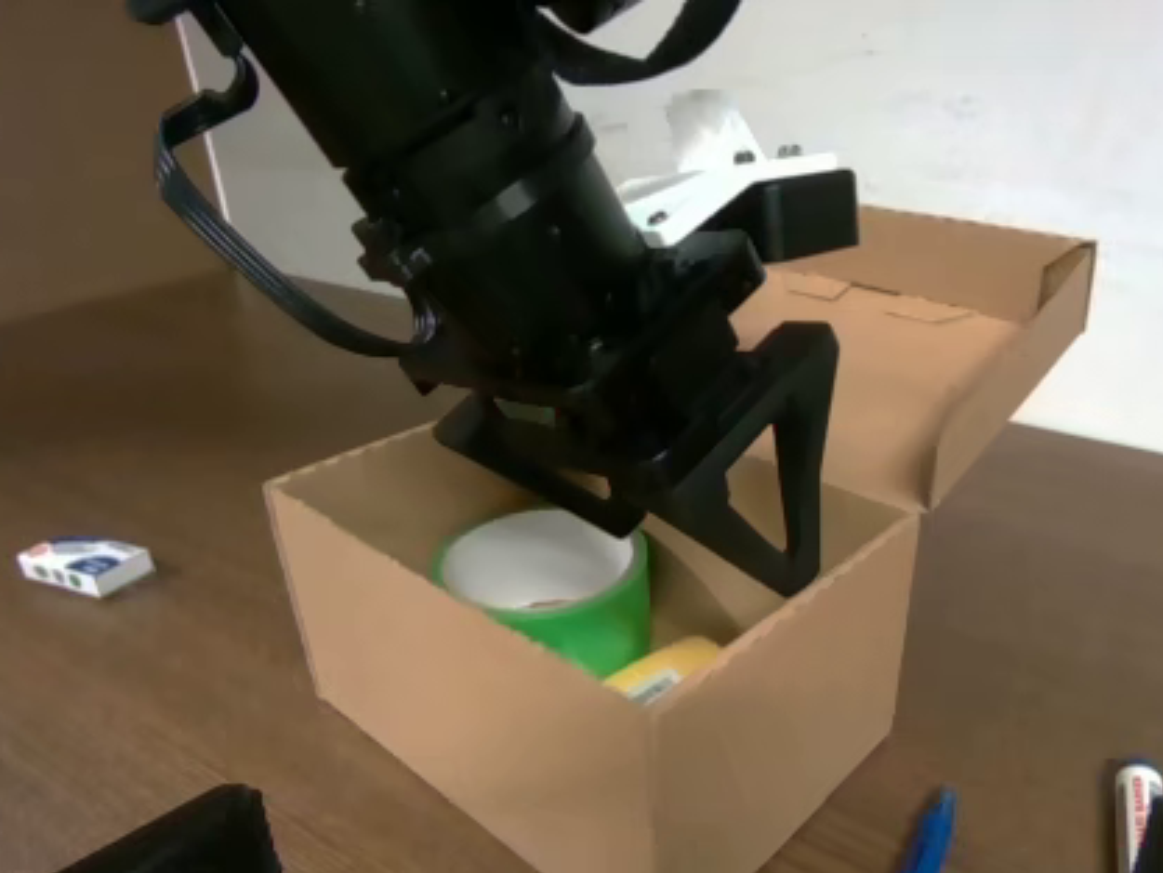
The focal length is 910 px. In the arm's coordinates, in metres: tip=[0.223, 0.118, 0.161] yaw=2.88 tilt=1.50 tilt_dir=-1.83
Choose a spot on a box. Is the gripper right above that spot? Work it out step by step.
Box: pixel (712, 804)
Where the gripper would land: below the picture
Error right in the picture: about 0.000 m
Error up in the picture: about 0.120 m
Picture right, in the arm's axes = (cos(yaw), sin(yaw)) = (cos(2.88), sin(2.88)) = (-0.966, 0.259)
Picture up, in the arm's axes = (-sin(yaw), cos(yaw)) = (-0.259, -0.966)
Move = error right * picture right + error up * picture up = 0.000 * (-0.966, 0.259) + 0.120 * (-0.259, -0.966) = (-0.031, -0.116) m
Target = tip + move = (0.223, 0.118) + (-0.031, -0.116) = (0.192, 0.002) m
Length of the move = sqrt((-0.031)^2 + (-0.116)^2) = 0.120 m
Lined up (within 0.02 m)? 0.120 >= 0.02, so no
